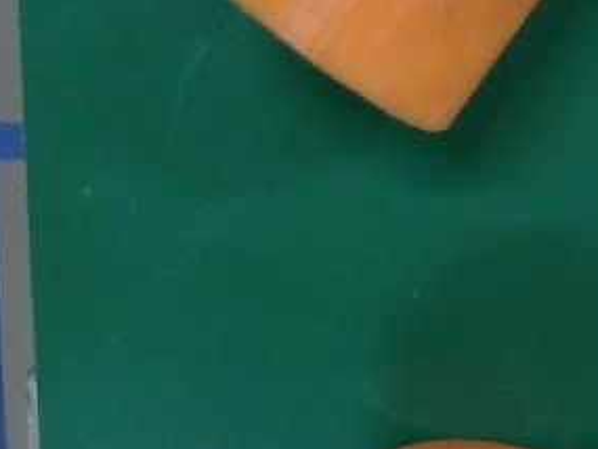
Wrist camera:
Seen from the camera, the spot at [508, 391] lies at a depth of 7 inches.
Relative to the camera, the spot at [393, 154] sits at a depth of 7 inches.
Going straight from the spot at [508, 391] to the spot at [139, 345] covers 3 inches.
The direct distance between the spot at [43, 313] and the spot at [548, 122] works out to 4 inches.
